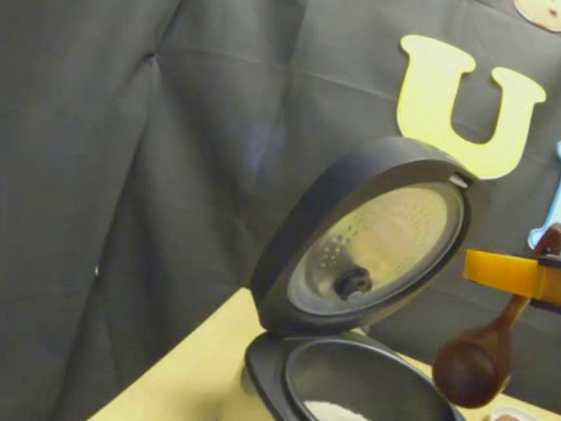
Q1. Need depth of the spot at (212, 230) from the camera.
A1. 101.4 centimetres.

Q2. Does the gap between the lens and the spot at (162, 226) exceed 180 centimetres? Return a boolean.
A2. False

Q3. Estimate the camera's range to the spot at (390, 239).
A3. 45.2 centimetres.

Q4. What's the camera's distance to the spot at (514, 206)?
A4. 84.8 centimetres.

Q5. Of the two, the spot at (151, 343) and the spot at (93, 65), which one is farther back?
A5. The spot at (151, 343).

Q6. Say the depth of the spot at (372, 247).
A6. 44.8 centimetres.

Q7. Estimate, in the real 3D scene, the distance from the spot at (390, 239) to the spot at (212, 230).
A7. 64.1 centimetres.

